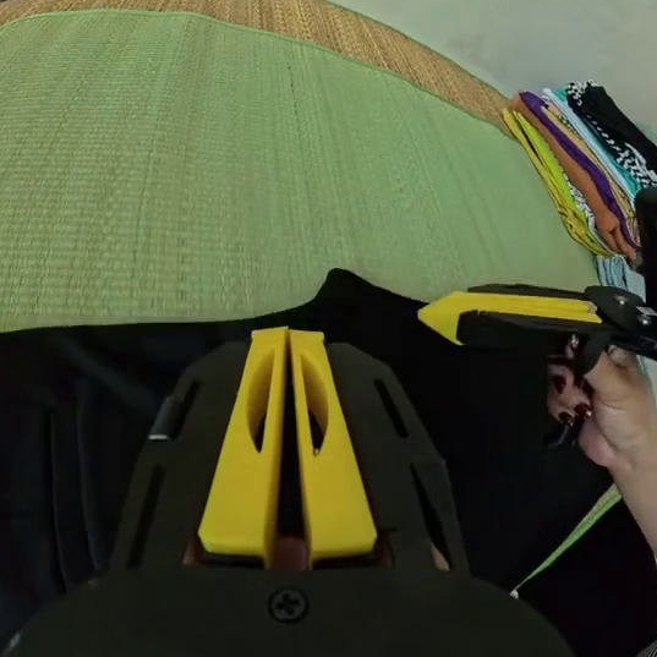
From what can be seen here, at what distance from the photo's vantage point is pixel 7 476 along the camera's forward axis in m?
0.155

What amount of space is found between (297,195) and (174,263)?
0.174 metres

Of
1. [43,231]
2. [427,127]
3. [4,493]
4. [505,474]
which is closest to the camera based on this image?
[4,493]

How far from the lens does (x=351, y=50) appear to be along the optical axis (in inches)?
23.96

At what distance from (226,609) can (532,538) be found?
0.489 meters

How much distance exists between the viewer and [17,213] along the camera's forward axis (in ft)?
0.727

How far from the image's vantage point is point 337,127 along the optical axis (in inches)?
18.63

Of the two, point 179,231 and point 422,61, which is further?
point 422,61

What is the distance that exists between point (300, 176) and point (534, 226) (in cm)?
55.5

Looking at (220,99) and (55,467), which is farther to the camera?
(220,99)

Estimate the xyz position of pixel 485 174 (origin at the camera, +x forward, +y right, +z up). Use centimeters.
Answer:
(64.7, 33.2, 32.0)

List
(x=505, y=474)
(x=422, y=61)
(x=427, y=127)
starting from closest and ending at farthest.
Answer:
1. (x=505, y=474)
2. (x=427, y=127)
3. (x=422, y=61)

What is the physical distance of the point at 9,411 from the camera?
171mm

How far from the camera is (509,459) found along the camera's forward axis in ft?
1.248

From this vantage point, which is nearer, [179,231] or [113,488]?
[113,488]

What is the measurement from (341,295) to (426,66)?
32.77 inches

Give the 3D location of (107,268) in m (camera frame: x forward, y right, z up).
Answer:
(0.260, -0.193, 0.056)

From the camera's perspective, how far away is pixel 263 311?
319 mm

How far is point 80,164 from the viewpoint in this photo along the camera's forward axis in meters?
0.265

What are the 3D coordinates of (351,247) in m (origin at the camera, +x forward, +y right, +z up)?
(0.399, 0.028, 0.095)

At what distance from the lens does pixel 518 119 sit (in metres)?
0.880

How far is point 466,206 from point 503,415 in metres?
0.356
